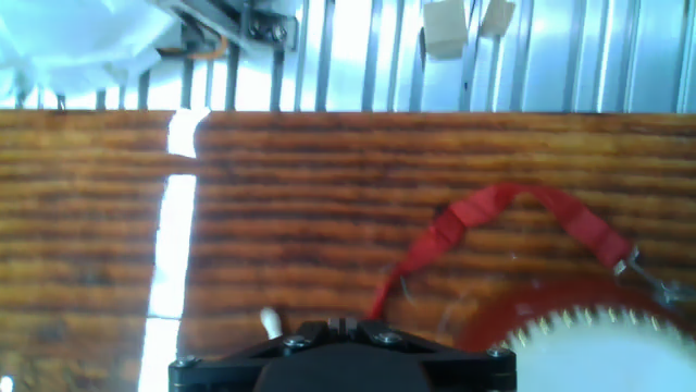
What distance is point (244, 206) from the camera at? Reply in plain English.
It's about 42.5 cm away.

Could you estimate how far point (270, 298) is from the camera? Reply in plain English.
Roughly 42.4 cm from the viewpoint.

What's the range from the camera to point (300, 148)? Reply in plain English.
Roughly 41.8 cm.

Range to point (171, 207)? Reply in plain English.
43.4 cm, roughly.

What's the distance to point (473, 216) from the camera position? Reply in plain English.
Approximately 38.7 cm.

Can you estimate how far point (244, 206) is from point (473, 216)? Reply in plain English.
Estimated: 19.3 cm.

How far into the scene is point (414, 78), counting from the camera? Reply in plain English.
Roughly 40.5 cm.

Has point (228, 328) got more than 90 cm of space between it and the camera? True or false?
false

